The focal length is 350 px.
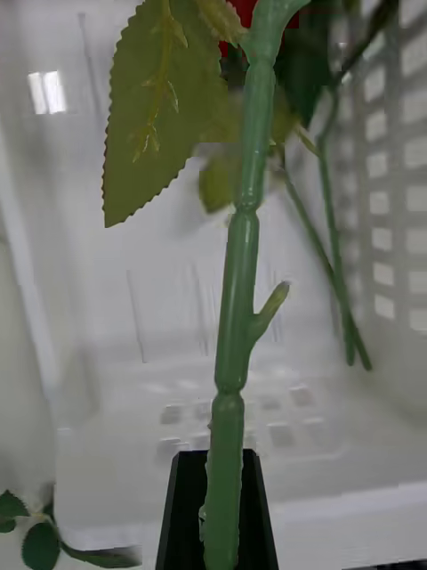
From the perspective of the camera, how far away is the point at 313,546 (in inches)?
12.92

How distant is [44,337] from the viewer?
28.5 centimetres

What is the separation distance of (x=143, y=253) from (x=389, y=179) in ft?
0.583

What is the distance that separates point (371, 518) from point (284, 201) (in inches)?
11.96

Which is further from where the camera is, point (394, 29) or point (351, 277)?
point (351, 277)

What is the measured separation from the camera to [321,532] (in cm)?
32.5

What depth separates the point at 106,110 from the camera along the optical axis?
248mm

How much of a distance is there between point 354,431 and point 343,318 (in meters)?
0.087

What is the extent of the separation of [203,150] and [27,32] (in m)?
0.142

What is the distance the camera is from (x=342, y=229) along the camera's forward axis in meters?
0.263

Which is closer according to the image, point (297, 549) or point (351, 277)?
point (351, 277)

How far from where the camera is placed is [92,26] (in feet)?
0.775

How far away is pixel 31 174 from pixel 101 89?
78mm

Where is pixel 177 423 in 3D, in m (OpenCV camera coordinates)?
(-0.023, 0.102, 0.258)

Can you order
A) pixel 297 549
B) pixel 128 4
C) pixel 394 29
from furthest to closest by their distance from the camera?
pixel 297 549
pixel 128 4
pixel 394 29

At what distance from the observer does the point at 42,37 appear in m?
0.237

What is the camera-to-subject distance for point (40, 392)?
29.4 centimetres

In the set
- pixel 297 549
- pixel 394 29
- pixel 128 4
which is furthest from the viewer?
pixel 297 549

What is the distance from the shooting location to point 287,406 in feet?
0.864

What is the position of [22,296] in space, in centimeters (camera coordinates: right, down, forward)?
(-14.8, 0.8, 27.6)

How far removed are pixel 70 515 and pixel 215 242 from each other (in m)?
0.195

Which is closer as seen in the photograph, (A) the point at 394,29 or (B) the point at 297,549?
(A) the point at 394,29

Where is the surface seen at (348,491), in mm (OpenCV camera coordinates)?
(73, 108, 183)
